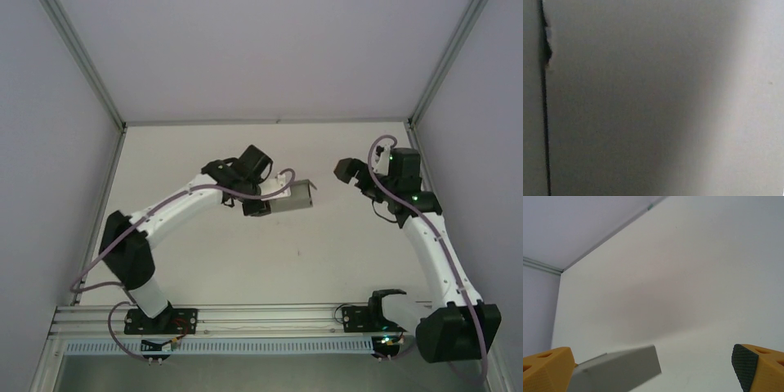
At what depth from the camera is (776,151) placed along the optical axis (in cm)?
5.4

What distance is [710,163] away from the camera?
0.053 meters

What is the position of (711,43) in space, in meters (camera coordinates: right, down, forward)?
(0.009, -0.009, 0.050)

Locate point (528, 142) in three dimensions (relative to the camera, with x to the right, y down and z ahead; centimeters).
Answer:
(-2.0, 0.7, 4.9)

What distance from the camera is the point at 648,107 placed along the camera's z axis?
5.0 cm

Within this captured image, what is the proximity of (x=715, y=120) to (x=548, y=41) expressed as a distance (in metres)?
0.029

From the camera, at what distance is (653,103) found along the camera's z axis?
5.0 cm

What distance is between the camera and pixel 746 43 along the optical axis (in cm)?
5.0

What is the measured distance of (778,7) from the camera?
0.050m

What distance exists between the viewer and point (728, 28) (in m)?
0.049

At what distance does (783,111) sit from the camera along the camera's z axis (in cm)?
5.3

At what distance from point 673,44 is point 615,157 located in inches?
0.81

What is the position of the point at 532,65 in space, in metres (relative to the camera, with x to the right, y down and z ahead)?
(-0.018, -0.005, 0.048)

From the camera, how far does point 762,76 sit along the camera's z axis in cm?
5.2

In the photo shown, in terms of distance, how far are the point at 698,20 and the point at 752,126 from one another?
0.020m
